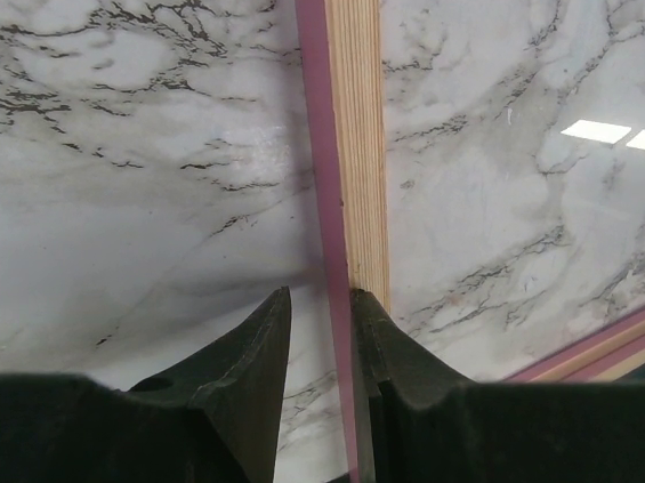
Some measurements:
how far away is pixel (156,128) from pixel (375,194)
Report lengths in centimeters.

6.4 cm

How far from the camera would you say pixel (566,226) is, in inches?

8.6 in

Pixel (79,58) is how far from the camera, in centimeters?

10.9 cm

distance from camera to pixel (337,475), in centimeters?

22.0 cm

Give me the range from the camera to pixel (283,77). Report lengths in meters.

0.130 m

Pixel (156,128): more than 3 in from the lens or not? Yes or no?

Yes

